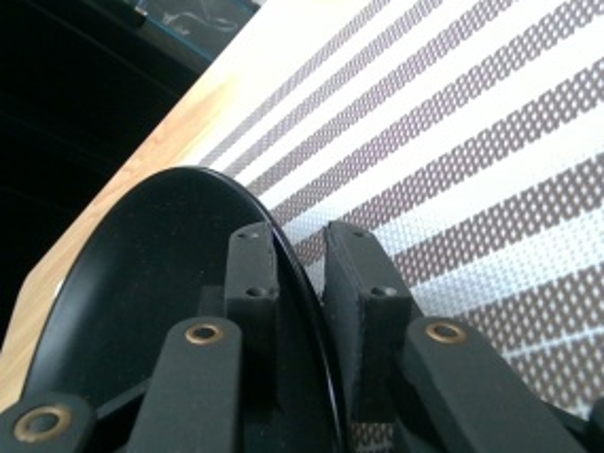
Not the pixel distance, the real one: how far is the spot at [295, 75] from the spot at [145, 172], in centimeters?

16.0 centimeters

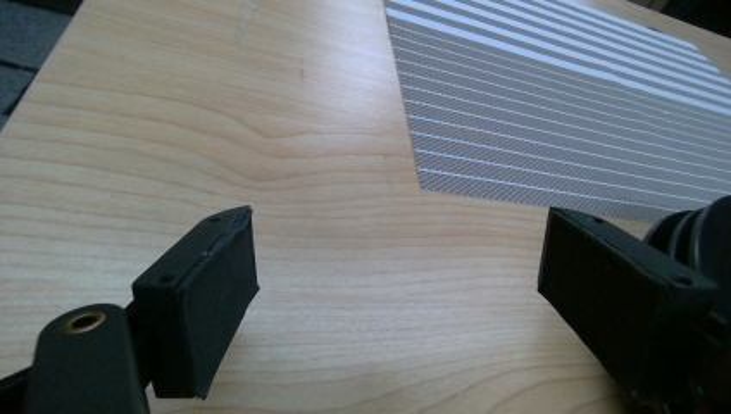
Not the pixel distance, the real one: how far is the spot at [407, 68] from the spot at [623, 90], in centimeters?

22.2 centimeters

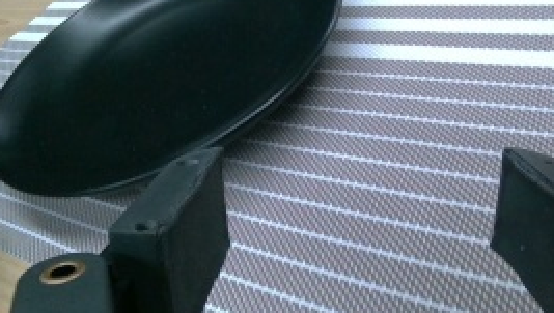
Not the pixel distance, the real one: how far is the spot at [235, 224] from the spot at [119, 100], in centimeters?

12.7 centimeters

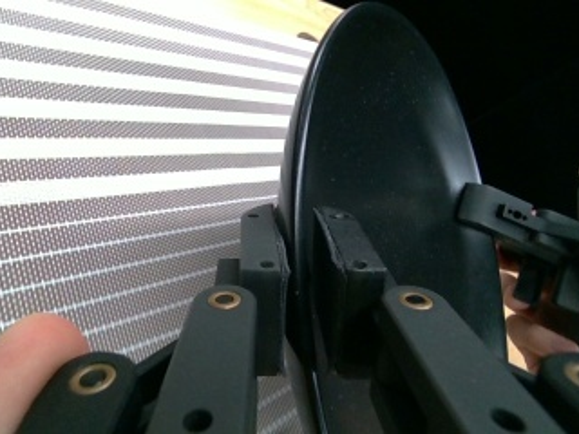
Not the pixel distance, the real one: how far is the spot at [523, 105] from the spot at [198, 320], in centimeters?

125.3 centimeters

